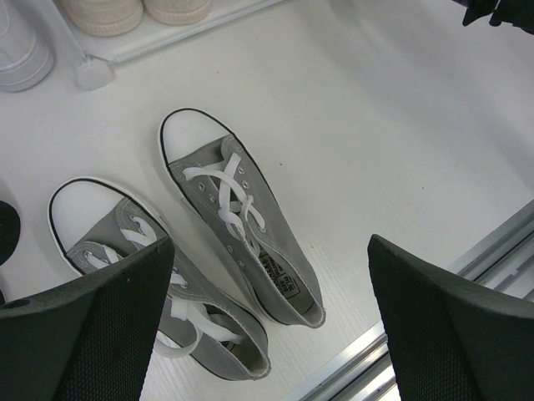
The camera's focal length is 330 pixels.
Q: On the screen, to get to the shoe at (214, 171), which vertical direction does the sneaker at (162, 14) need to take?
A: Down.
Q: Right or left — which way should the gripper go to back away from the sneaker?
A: Right.
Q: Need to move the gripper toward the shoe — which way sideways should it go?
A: Left.
